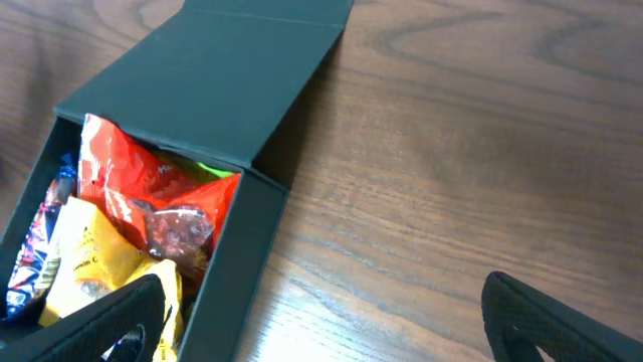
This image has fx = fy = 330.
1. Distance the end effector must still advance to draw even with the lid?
Estimated 0.205 metres.
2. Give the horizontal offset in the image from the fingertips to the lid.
About 0.103 metres to the left, I think.
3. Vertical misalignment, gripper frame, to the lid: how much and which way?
Shift 0.025 metres up to line up.
